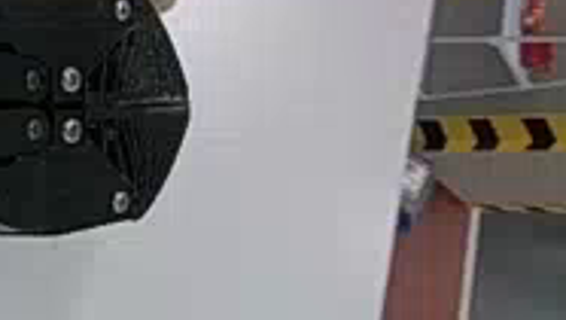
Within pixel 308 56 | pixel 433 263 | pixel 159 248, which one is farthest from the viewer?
pixel 433 263

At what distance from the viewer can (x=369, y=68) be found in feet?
1.491

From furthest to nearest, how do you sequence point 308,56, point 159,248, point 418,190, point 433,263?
point 433,263, point 418,190, point 308,56, point 159,248

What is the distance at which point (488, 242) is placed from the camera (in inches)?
133.07

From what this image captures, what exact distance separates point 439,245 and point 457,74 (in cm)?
91.0

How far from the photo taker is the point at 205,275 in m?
0.331

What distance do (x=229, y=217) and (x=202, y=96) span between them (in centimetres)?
6.3

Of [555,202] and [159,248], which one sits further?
[555,202]

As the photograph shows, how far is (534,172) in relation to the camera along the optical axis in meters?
2.309

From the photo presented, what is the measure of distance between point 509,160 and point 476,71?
0.340 metres

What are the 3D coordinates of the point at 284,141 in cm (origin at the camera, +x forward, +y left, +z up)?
(38.0, -0.2, 1.1)

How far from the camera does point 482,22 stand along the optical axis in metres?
2.311

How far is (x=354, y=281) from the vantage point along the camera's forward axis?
0.435 meters

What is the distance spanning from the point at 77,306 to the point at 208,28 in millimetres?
136

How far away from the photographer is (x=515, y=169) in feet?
7.648

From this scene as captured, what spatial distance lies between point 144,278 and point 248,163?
82 mm

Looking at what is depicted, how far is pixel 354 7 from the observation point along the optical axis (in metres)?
0.440

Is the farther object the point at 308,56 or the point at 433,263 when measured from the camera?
the point at 433,263

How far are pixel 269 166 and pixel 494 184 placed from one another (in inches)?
91.29

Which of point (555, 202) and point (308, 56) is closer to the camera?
point (308, 56)

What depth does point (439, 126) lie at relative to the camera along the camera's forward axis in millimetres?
2246

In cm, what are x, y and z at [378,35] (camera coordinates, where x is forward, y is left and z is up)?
(46.4, -6.9, 8.9)

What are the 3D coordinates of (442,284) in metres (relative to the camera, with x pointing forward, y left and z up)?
(2.892, -0.708, -0.550)
